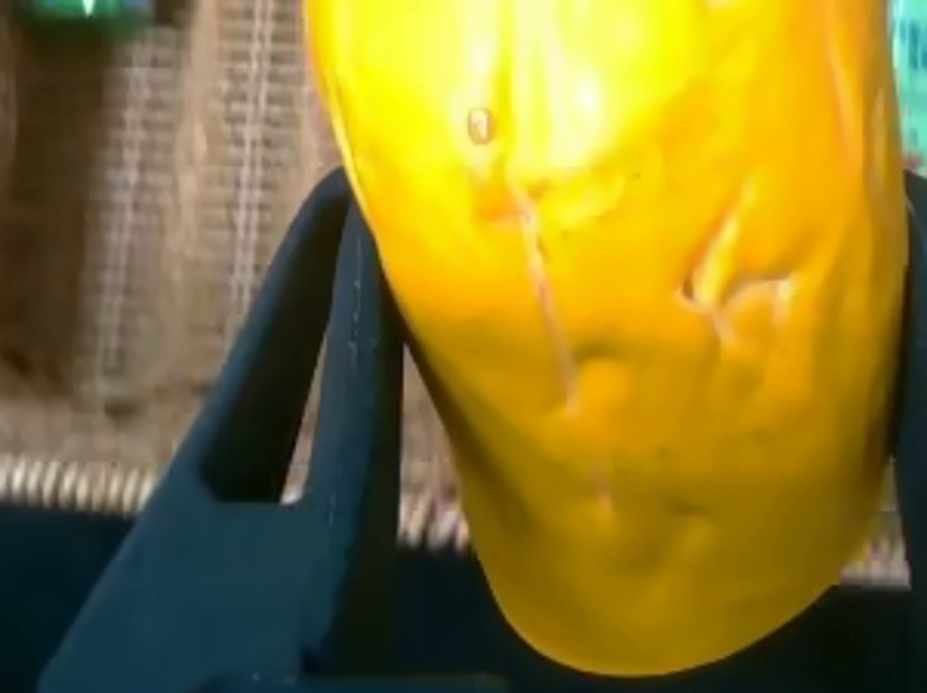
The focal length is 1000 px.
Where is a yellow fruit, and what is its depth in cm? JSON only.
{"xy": [599, 29], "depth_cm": 9.3}
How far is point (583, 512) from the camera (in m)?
0.120
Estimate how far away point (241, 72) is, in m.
0.248
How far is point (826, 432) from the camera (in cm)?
11.4
